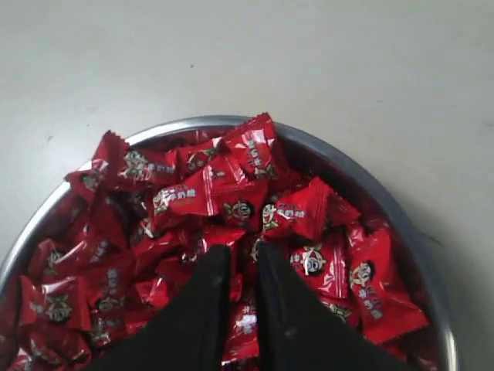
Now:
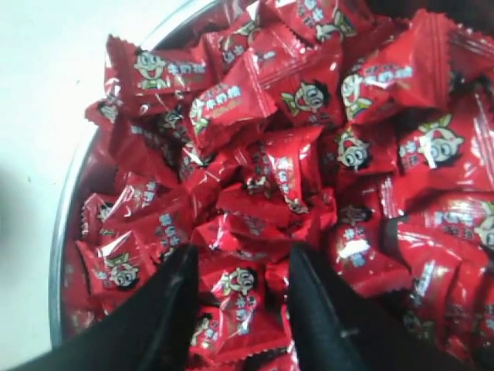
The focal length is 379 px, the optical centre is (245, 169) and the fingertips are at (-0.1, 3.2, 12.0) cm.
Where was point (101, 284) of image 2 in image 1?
[35, 316]
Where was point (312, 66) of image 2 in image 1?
[248, 192]
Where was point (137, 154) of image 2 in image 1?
[104, 219]
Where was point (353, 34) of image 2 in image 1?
[276, 178]
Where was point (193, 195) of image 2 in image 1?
[138, 258]
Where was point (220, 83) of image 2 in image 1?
[182, 184]
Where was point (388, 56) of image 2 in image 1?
[293, 200]
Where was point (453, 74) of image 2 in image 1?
[327, 220]
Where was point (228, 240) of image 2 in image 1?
[157, 298]
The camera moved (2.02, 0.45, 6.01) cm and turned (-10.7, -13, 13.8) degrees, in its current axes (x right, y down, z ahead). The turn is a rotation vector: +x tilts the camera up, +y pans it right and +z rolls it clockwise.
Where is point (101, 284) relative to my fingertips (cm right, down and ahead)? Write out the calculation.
In image 1: (35, 316)
Lens distortion: small
Corrected for the turn = (35, 316) rotated by (10.7, 13, -13.8) degrees = (171, 261)
Shift in x = 171 - 101 = 70 px
Pixels from centre = 171 - 245 = -74 px
Depth = (focal length * move right - pixels from centre * move ahead) / shift = (379 * 2.02 - (-74) * 6.01) / 70 = (765.58 - (-444.74)) / 70 = 1210.32 / 70 = 17.3 cm
Right of the camera = (x - centre x) * depth / focal length = (101 - 245) * 17.3 / 379 = -6.6 cm
Down from the camera = (y - centre y) * depth / focal length = (284 - 169) * 17.3 / 379 = 5.2 cm
From the fingertips = (right, down, depth) - fingertips = (-6.6, 5.2, 17.3) - (-0.1, 3.2, 12.0) = (-6.5, 2.0, 5.3) cm
Would the fingertips close on that exact spot? no
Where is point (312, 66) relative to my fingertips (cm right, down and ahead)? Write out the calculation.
In image 1: (248, 192)
Lens distortion: small
Corrected for the turn = (248, 192) rotated by (10.7, 13, -13.8) degrees = (332, 109)
Shift in y = 109 - 66 = 43 px
Pixels from centre = 109 - 169 = -60 px
Depth = (focal length * move down - pixels from centre * move ahead) / shift = (379 * 0.45 - (-60) * 6.01) / 43 = (170.55 - (-360.6)) / 43 = 531.15 / 43 = 12.4 cm
Right of the camera = (x - centre x) * depth / focal length = (312 - 245) * 12.4 / 379 = 2.2 cm
Down from the camera = (y - centre y) * depth / focal length = (66 - 169) * 12.4 / 379 = -3.4 cm
From the fingertips = (right, down, depth) - fingertips = (2.2, -3.4, 12.4) - (-0.1, 3.2, 12.0) = (2.3, -6.6, 0.4) cm
Would the fingertips close on that exact spot? no
